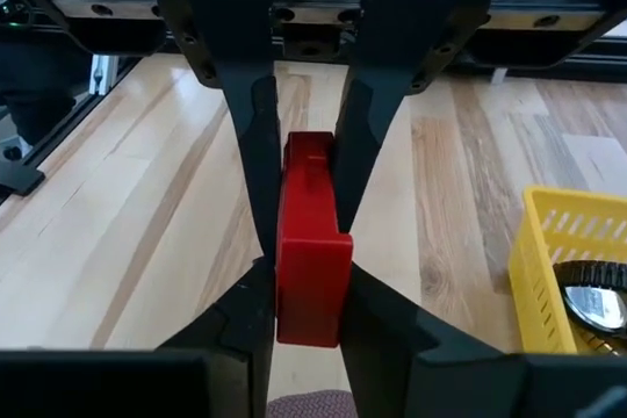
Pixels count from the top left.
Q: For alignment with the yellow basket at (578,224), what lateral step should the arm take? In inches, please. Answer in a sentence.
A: I need to move sideways to line up with the yellow basket at (578,224), and the move is 6.5 inches to the right.
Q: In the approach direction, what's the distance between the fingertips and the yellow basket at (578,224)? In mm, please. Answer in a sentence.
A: Counting only the direction the gripper points, the yellow basket at (578,224) is ahead of the jaw tips by 101 millimetres.
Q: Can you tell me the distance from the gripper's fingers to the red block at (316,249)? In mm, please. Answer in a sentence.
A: The red block at (316,249) is located 29 millimetres from the end effector's fingertips.
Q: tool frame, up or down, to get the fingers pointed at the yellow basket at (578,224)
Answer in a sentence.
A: In gripper coordinates, the vertical direction toward the yellow basket at (578,224) is down.
